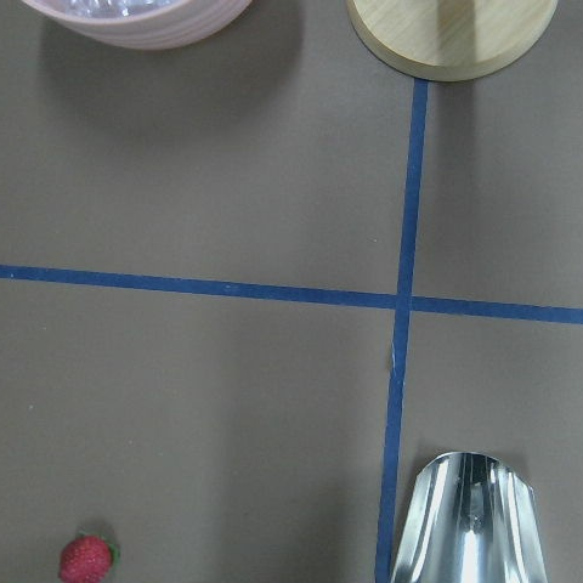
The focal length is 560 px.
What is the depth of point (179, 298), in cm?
39.9
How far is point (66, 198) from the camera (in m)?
0.416
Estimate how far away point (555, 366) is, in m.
0.366
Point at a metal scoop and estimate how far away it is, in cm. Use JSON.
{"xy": [471, 522], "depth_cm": 34.6}
